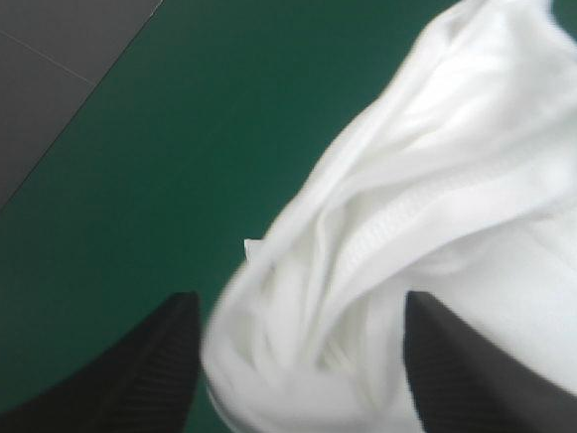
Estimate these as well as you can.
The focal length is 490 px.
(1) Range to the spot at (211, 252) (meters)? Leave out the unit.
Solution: 0.309
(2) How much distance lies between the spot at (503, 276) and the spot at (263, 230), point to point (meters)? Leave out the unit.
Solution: 0.134
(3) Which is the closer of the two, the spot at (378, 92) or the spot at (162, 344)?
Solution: spot at (162, 344)
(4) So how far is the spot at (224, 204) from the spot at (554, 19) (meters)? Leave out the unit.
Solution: 0.205
